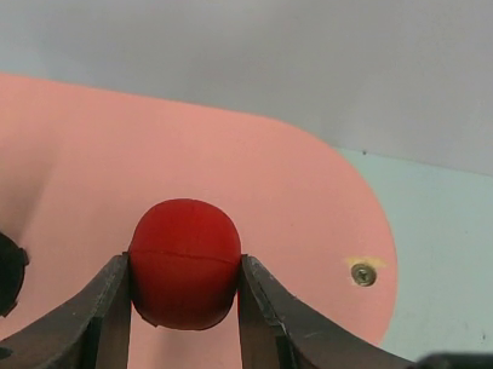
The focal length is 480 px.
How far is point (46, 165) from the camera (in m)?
0.282
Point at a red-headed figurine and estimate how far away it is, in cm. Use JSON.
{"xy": [184, 244], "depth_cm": 13.8}
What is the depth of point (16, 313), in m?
0.243
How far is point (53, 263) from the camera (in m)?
0.254
